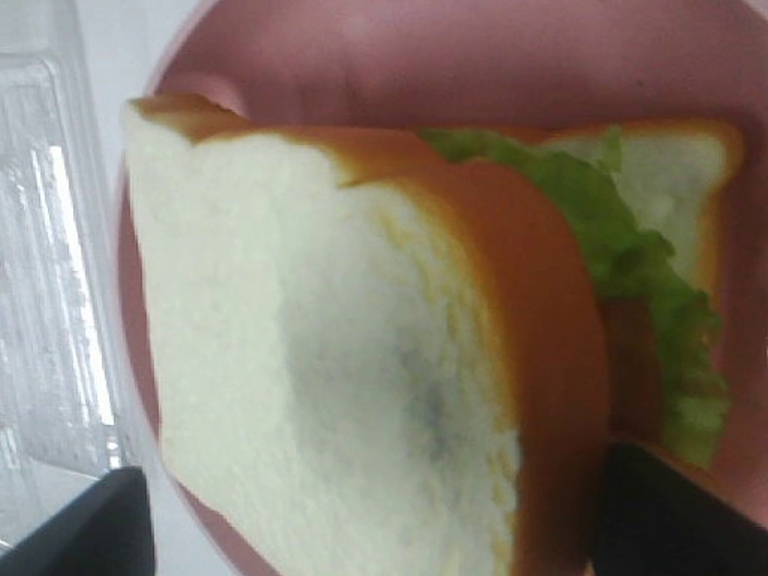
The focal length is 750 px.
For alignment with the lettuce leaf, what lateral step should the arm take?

5.3 centimetres right

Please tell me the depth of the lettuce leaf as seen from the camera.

14.6 centimetres

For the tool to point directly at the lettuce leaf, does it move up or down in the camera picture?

up

